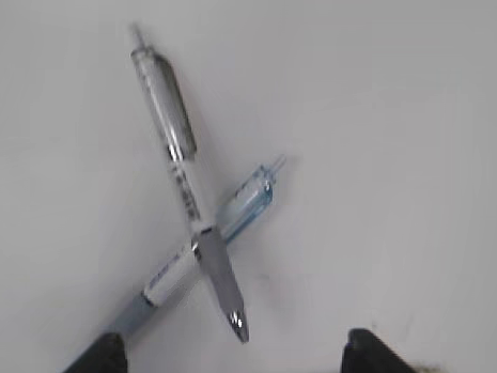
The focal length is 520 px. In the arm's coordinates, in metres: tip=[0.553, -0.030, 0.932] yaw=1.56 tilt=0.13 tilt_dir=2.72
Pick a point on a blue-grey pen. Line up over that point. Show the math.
Blue-grey pen: pixel (155, 72)
Where the gripper would land: (212, 209)
Gap right in the image: about -0.025 m
Gap up in the image: about 0.060 m
Image right, in the arm's axes = (cos(yaw), sin(yaw)) = (cos(1.56), sin(1.56)) = (0.011, 1.000)
Image up, in the arm's axes = (-sin(yaw), cos(yaw)) = (-1.000, 0.011)
Move = gap right * image right + gap up * image up = -0.025 * (0.011, 1.000) + 0.060 * (-1.000, 0.011) = (-0.060, -0.024) m
Goal = tip + move = (0.553, -0.030) + (-0.060, -0.024) = (0.493, -0.054) m
Distance to move = sqrt((-0.060)^2 + (-0.024)^2) = 0.065 m
Already lined up (within 0.02 m)? 0.065 >= 0.02, so no
